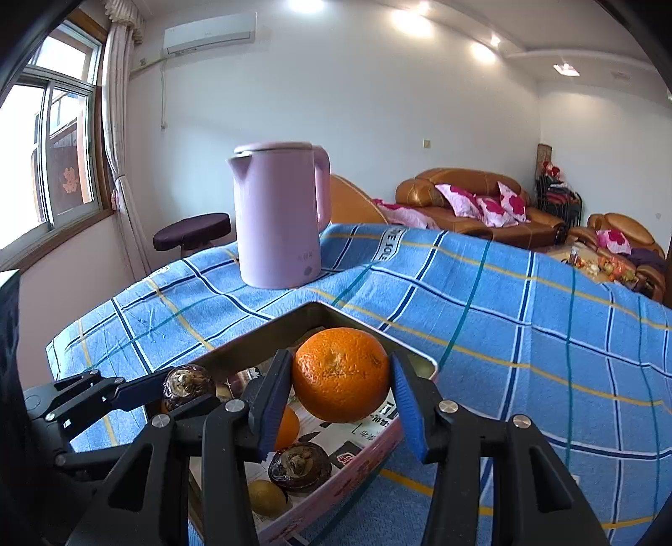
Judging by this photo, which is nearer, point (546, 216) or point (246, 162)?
point (246, 162)

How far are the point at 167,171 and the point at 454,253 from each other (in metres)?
2.27

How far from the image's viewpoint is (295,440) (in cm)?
17.0

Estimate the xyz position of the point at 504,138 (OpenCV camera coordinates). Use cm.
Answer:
(223.5, -203.9, 250.0)

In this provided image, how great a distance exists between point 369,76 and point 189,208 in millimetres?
2043

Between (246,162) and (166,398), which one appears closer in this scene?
(166,398)

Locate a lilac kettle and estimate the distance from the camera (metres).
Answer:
[276, 219], 0.337 metres

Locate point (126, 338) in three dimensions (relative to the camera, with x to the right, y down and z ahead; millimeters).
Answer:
(-285, 65, 254)

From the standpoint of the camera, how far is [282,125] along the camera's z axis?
5.975ft

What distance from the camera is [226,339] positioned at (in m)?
0.28

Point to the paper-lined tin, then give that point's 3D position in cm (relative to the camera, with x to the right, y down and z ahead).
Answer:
(251,340), at (-8.0, 4.7, 22.6)

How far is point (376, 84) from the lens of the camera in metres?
1.86

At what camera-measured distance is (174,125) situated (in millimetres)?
1489

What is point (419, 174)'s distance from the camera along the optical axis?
2383 mm

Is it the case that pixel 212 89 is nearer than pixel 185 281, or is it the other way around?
pixel 185 281

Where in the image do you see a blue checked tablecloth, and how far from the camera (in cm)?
(504, 328), 26.8 cm

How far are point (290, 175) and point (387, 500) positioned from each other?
0.36m

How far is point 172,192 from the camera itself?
1747 millimetres

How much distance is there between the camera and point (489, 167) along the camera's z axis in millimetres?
2620

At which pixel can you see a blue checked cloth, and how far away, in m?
(524,336), 0.247 m

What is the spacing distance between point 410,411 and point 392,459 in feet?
0.37
